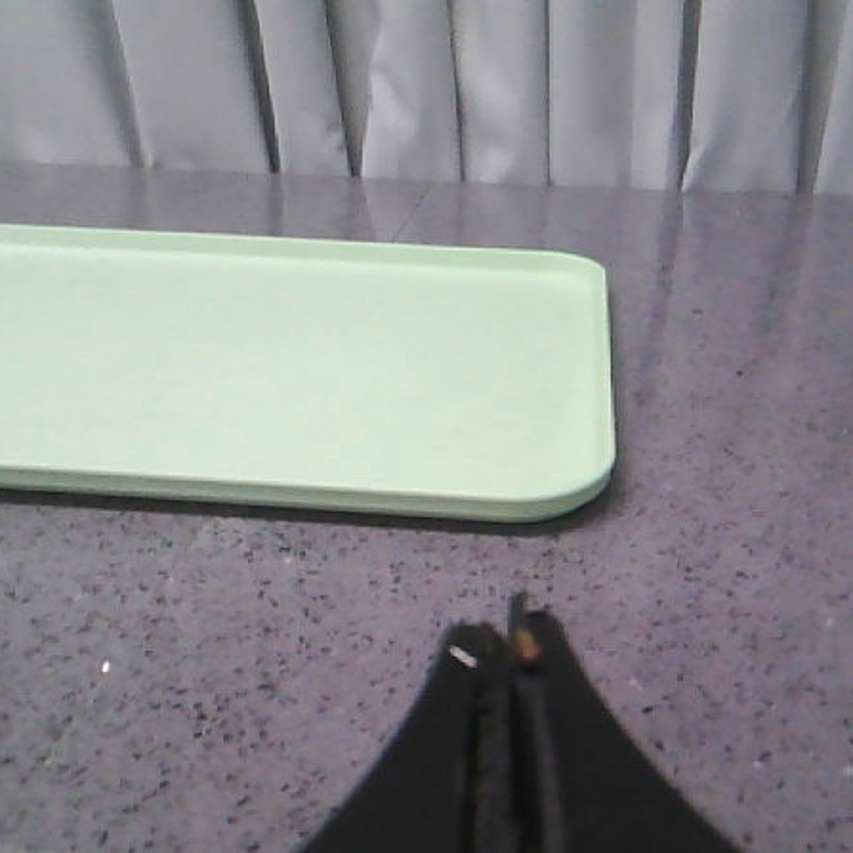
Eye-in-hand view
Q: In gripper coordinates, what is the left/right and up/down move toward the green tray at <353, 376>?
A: 6.1 centimetres left, 4.4 centimetres down
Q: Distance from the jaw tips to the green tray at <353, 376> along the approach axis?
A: 27.9 centimetres
